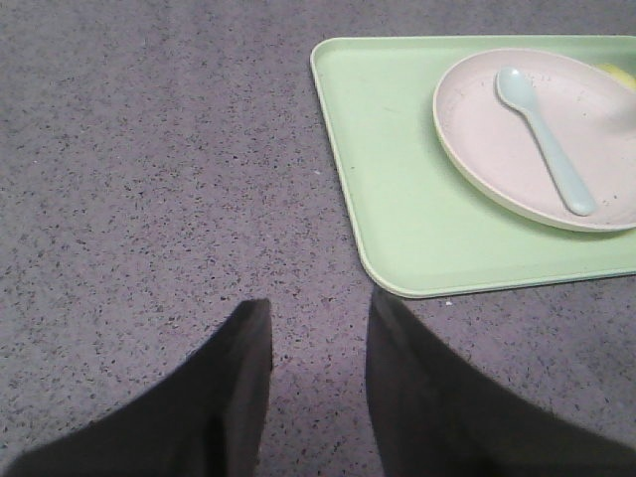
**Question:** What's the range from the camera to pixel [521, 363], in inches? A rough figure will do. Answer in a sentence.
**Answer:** The depth of pixel [521, 363] is 12 inches.

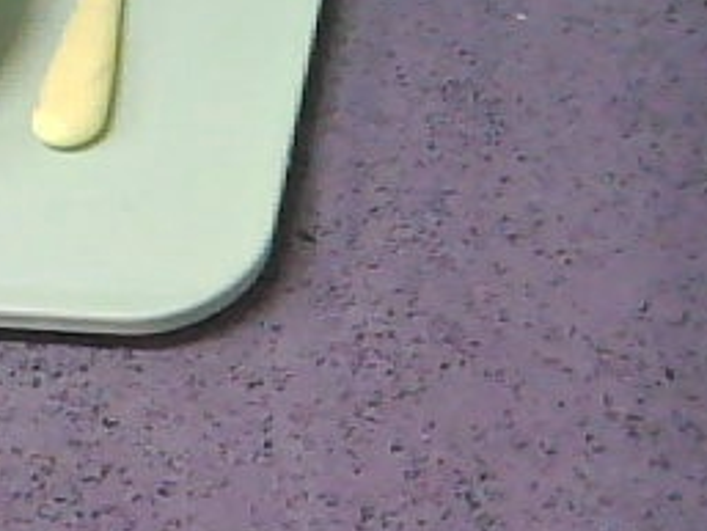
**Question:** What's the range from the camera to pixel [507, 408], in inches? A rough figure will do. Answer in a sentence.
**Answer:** The depth of pixel [507, 408] is 13 inches.

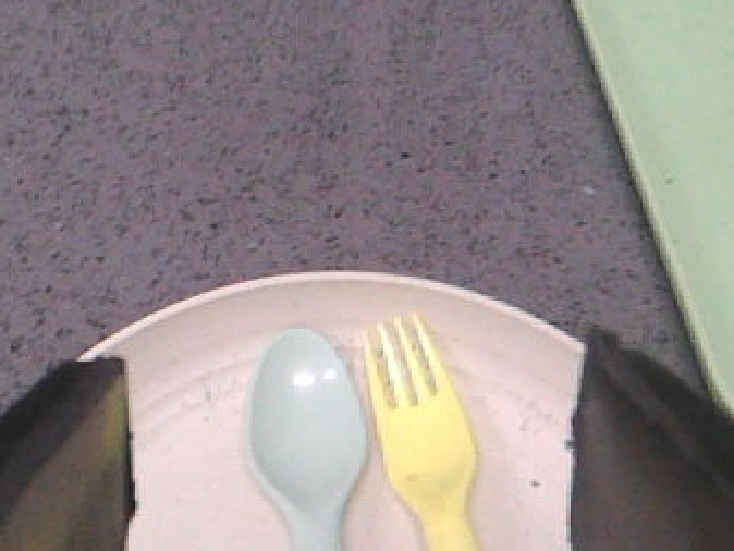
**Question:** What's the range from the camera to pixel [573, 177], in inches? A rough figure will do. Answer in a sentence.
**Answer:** The depth of pixel [573, 177] is 14 inches.

